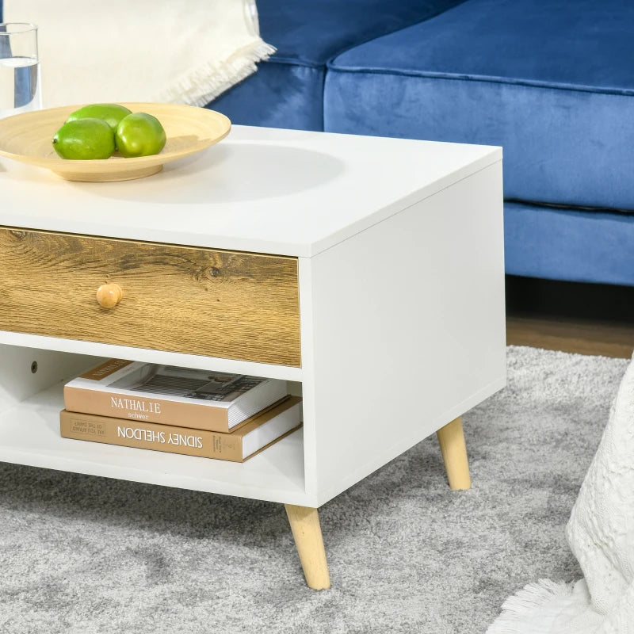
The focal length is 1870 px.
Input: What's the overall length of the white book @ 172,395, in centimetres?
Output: 26.2 centimetres
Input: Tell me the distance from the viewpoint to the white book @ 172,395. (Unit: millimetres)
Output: 2228 millimetres
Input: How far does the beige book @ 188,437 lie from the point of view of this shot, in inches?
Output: 86.5 inches
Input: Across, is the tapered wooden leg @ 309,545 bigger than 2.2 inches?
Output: no
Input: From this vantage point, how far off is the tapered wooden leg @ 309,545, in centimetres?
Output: 213.8 centimetres
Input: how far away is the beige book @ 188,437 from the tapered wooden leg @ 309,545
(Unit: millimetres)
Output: 196 millimetres
